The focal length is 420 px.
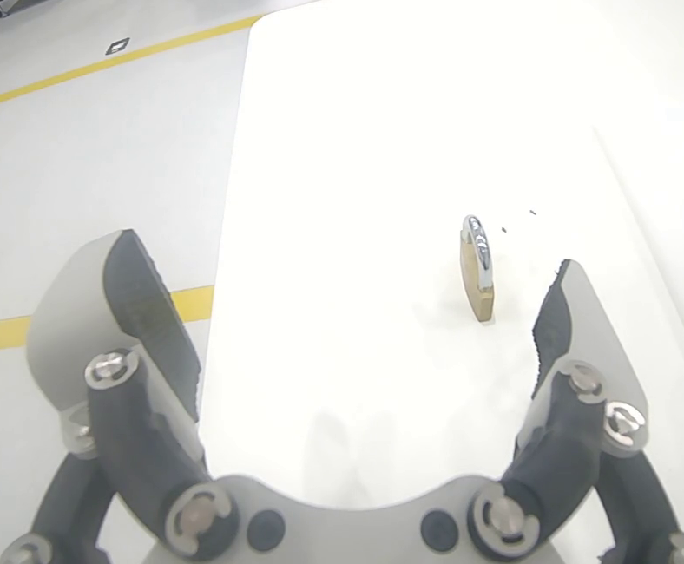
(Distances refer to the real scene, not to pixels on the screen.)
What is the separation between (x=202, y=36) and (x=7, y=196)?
1179mm

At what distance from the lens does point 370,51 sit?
39.2cm

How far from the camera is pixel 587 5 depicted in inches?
13.67

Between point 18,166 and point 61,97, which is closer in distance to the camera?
point 18,166

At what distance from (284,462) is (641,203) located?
0.27 metres

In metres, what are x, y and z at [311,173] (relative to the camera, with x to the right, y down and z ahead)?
(-0.025, -0.089, 0.334)

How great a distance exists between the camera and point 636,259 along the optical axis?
23.4 cm

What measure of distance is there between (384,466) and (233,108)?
1698 mm

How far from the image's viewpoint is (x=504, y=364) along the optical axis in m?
0.23

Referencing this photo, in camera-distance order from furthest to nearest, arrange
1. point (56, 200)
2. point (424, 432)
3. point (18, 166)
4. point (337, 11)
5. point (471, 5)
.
point (18, 166)
point (56, 200)
point (337, 11)
point (471, 5)
point (424, 432)

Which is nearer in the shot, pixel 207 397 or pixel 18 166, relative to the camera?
pixel 207 397

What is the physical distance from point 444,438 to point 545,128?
0.760 ft

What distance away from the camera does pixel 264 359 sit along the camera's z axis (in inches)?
10.57

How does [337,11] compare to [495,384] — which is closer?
[495,384]

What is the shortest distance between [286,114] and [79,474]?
35.0 centimetres

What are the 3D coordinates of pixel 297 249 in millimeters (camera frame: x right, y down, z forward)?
(-32, -24, 301)

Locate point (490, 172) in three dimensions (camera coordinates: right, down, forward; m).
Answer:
(0.107, -0.079, 0.289)

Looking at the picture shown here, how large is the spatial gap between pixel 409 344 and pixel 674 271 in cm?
15.9

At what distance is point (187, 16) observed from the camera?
7.132 feet

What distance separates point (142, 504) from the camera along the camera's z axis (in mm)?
74

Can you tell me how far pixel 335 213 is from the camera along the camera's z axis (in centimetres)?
30.7

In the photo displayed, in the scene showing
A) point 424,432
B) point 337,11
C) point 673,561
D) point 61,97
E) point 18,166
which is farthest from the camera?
point 61,97

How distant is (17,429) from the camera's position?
120.9 centimetres
